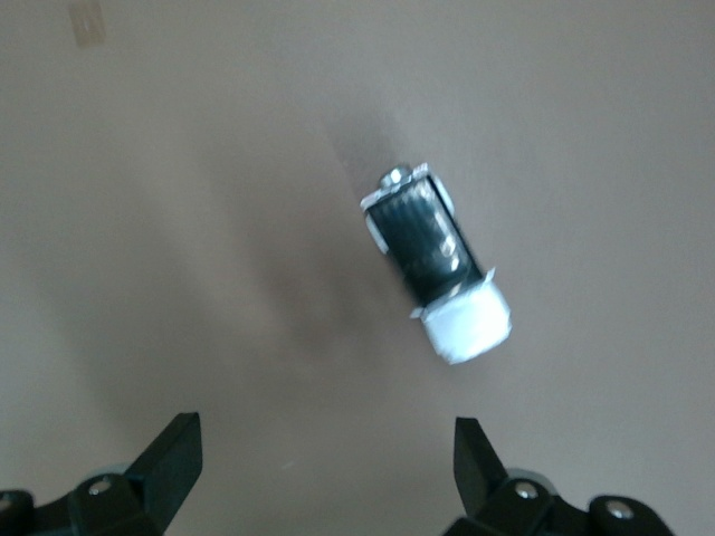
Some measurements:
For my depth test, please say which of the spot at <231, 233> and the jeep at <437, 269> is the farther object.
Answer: the spot at <231, 233>
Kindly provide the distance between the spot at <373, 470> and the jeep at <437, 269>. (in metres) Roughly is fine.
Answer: 0.18 m
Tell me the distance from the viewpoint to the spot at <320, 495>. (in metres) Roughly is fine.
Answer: 0.33 m
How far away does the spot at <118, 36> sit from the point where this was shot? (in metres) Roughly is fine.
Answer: 0.29 m
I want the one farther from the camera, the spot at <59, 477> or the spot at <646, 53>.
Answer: the spot at <59, 477>
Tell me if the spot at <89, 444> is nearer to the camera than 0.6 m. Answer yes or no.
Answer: yes
